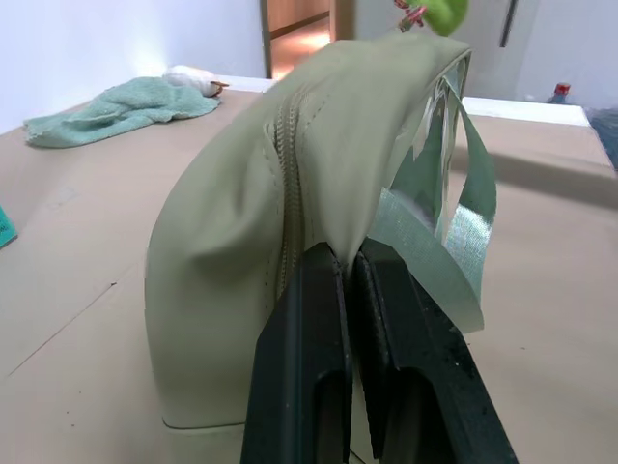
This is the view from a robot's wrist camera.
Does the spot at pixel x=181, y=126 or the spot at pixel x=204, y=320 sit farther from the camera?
spot at pixel x=181, y=126
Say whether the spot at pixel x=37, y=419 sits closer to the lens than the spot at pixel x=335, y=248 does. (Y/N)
N.
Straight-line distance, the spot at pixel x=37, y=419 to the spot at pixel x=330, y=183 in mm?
223
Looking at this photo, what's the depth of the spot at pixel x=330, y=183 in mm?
90
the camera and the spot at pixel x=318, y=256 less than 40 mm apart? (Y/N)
N.
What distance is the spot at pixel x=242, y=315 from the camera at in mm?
102
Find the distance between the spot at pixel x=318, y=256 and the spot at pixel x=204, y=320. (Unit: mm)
39
